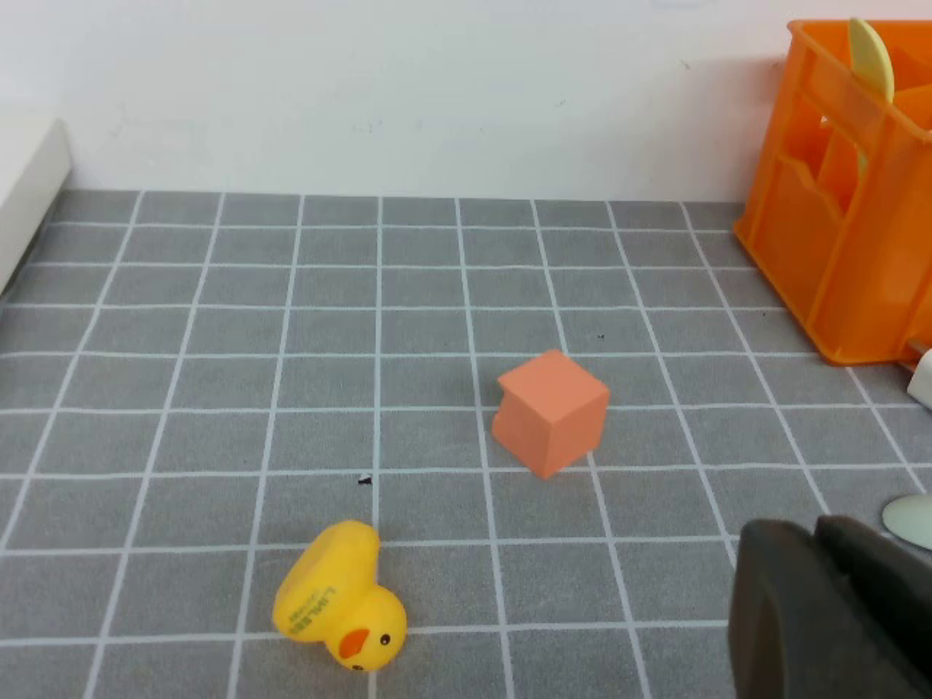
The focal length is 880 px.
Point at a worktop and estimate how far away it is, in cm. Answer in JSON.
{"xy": [219, 366], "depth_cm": 44.3}
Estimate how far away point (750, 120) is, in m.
0.545
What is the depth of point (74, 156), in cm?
54.8
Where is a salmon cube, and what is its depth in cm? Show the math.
Pixel: (551, 411)
Edge pixels: (514, 455), (582, 368)
Span in pixels = √((582 - 514)² + (455 - 368)²) = 110 px
Real span ≈ 5.0 cm
Distance from the camera = focal length × real span / span in pixels = 880 × 5.0 / 110 = 40.0 cm
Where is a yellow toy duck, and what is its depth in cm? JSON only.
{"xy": [341, 602], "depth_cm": 30.0}
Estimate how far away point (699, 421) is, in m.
0.444
